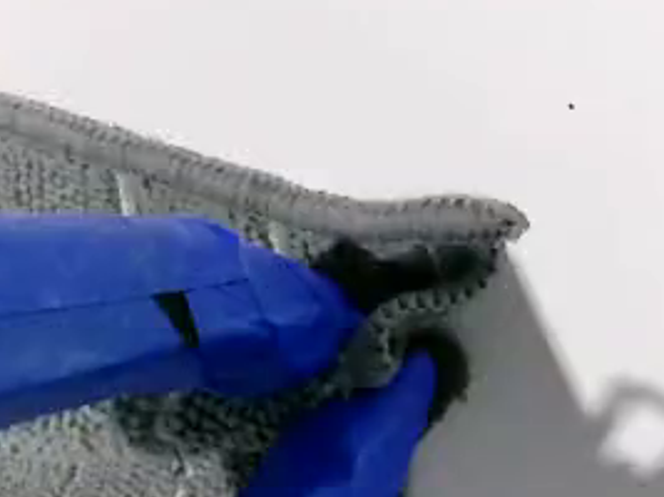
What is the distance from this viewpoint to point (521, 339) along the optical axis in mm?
133

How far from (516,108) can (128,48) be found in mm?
51

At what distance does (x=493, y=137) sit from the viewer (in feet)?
0.411

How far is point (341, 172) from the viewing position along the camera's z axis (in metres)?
0.137

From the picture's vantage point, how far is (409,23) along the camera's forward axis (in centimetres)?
12.5

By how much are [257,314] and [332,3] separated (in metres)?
0.039

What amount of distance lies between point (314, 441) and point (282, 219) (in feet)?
0.108

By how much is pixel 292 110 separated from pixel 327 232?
0.015m

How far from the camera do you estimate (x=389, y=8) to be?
0.125 metres

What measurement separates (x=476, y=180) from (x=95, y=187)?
5.2cm

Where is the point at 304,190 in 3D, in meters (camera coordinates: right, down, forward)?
(-0.003, -0.007, 0.140)

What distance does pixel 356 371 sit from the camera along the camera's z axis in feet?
0.413

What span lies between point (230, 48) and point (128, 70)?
0.016m

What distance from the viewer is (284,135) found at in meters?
0.139

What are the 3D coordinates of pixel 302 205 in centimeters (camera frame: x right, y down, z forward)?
(-0.4, -0.5, 13.9)

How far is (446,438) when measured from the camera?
145mm

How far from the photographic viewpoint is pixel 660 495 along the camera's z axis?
13.0 centimetres

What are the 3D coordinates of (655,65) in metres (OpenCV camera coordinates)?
(0.033, -0.019, 0.113)
